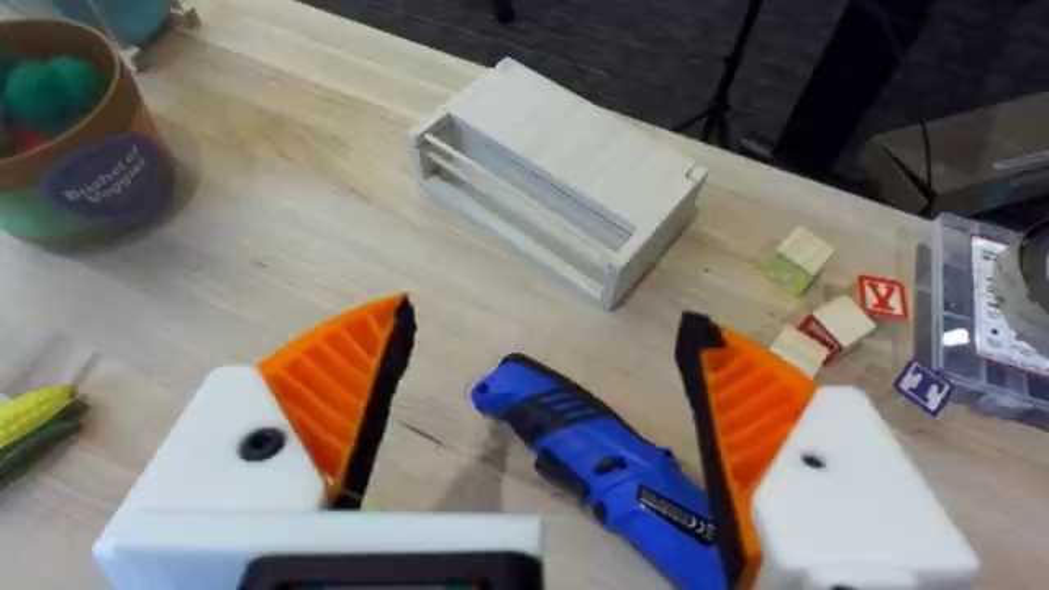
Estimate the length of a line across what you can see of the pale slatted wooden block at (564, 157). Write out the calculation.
Real span ≈ 12.0 cm
Opposite edges: (509, 243), (597, 107)
Span in pixels = √((597 - 509)² + (243 - 107)²) = 162 px
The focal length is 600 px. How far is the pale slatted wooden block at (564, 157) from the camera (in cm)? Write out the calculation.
Depth = focal length × real span / span in pixels = 600 × 12.0 / 162 = 44.4 cm
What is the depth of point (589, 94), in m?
1.81
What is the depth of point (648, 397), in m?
0.38
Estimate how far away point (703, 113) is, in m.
1.52
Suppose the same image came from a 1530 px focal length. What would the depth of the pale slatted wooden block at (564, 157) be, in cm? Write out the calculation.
Depth = focal length × real span / span in pixels = 1530 × 12.0 / 162 = 113.3 cm
